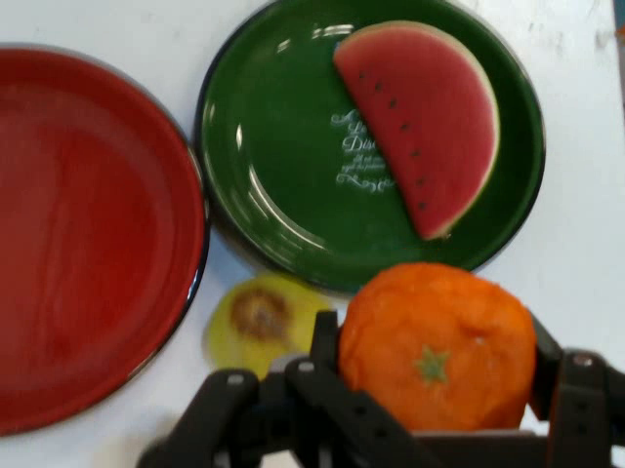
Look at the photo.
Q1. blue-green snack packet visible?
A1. No

